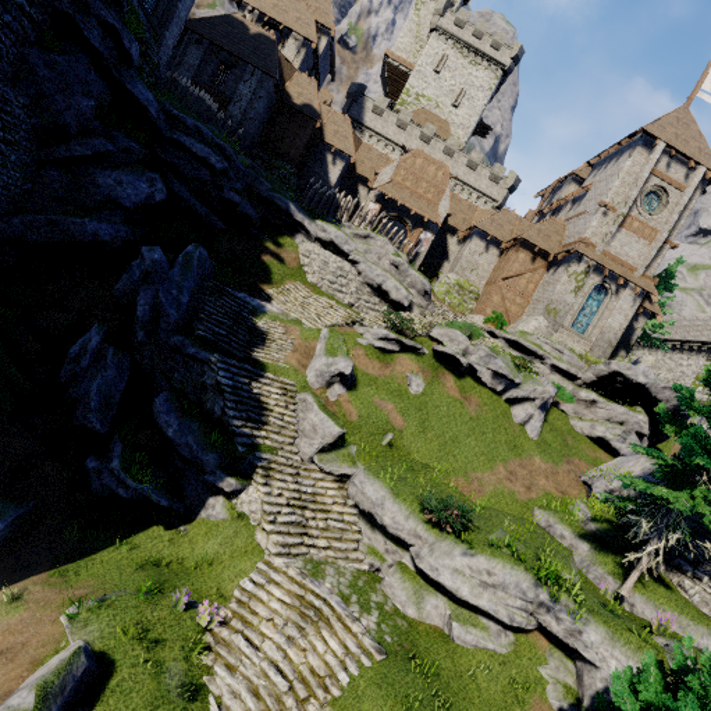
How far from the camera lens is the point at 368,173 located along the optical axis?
39588 millimetres

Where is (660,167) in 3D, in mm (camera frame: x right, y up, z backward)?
(21163, 12979, -31871)

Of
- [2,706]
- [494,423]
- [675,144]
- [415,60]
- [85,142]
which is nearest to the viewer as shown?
[2,706]

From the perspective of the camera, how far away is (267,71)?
2987 cm

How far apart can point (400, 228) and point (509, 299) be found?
20.9 metres

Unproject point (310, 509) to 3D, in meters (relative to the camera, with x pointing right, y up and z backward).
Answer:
(-1.58, -5.45, -15.39)

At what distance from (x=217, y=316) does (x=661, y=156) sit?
1267 inches

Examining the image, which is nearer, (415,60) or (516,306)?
(516,306)

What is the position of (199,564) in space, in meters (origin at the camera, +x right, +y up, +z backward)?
(-4.70, -6.30, -13.07)

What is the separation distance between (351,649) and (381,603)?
8.00ft

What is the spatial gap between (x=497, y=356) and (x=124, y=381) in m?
18.2

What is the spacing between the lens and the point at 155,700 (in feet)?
29.2

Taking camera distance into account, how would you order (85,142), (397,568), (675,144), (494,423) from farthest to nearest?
1. (675,144)
2. (494,423)
3. (85,142)
4. (397,568)

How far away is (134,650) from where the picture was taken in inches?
383

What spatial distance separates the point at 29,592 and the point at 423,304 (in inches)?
1008

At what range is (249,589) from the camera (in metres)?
12.0

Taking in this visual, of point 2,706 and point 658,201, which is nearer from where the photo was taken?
point 2,706

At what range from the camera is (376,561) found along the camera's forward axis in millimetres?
14826

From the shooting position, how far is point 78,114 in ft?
59.6

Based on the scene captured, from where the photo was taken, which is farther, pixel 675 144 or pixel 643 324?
pixel 643 324

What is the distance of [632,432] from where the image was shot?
87.8ft

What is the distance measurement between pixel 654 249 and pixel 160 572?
35.7 m

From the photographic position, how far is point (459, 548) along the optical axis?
1357 cm
